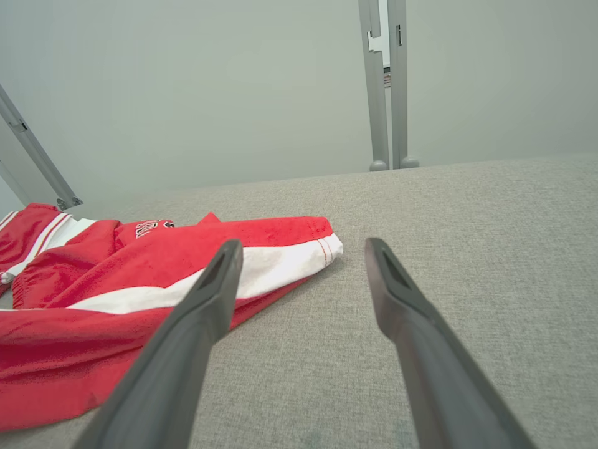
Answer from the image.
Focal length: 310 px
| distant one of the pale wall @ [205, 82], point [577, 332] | The pale wall @ [205, 82]. |
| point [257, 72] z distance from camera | 25.9 inches. |
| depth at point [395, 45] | 22.9 inches. |
